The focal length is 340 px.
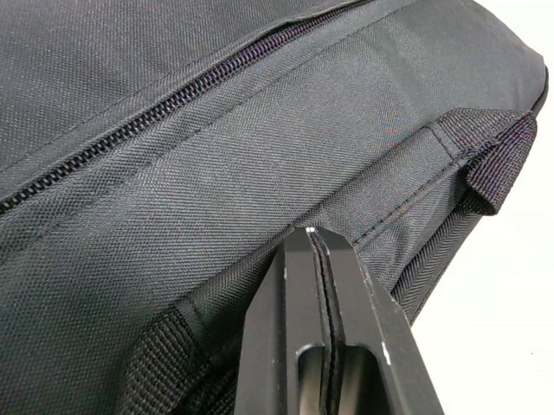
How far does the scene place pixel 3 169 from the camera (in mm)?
79

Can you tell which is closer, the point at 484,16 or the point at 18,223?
the point at 18,223

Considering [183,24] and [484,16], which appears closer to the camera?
[183,24]

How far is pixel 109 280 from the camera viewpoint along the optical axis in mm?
79

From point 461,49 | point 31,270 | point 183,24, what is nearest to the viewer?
point 31,270

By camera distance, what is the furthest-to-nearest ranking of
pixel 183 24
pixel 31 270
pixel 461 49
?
pixel 461 49 > pixel 183 24 > pixel 31 270

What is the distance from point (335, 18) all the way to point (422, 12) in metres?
0.05

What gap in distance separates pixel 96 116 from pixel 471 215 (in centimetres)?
13.1

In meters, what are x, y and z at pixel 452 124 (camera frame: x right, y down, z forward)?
(0.066, -0.031, 0.127)

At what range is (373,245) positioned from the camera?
0.352 feet

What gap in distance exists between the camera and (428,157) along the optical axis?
0.12 m

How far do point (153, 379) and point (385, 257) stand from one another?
2.95 inches

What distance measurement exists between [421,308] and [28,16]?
0.15 meters

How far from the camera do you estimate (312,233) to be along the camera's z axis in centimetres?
9.3

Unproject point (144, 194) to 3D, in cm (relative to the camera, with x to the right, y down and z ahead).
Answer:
(-3.3, -0.3, 8.5)

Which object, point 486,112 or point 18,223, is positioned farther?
point 486,112

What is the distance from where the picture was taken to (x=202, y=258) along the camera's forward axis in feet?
0.29

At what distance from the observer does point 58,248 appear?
3.03 inches

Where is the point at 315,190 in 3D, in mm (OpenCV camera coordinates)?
(12, -5, 104)

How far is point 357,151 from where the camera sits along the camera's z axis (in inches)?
4.40

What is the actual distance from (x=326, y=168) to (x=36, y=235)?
78 mm

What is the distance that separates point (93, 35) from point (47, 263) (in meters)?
0.07

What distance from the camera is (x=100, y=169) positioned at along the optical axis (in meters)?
0.08
